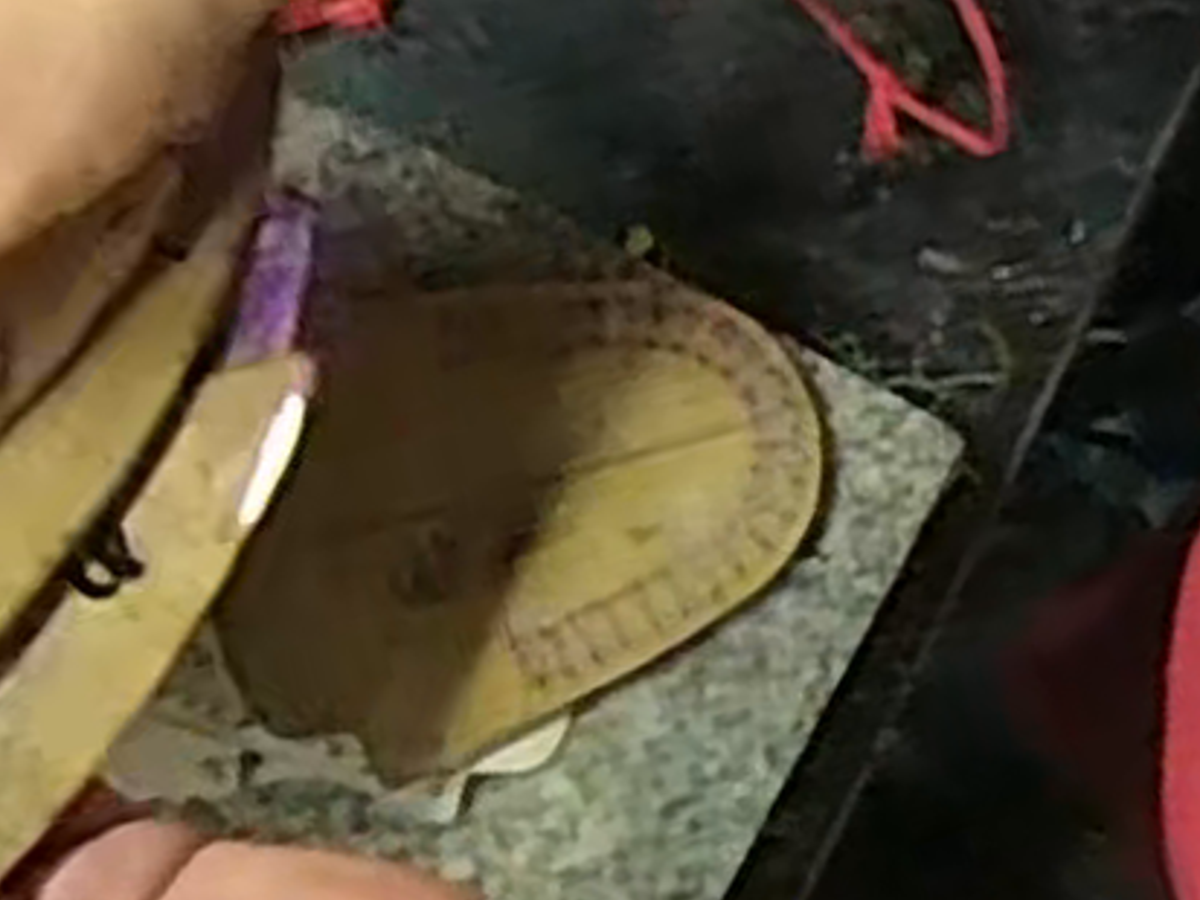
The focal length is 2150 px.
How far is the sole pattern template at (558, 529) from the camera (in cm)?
43.9
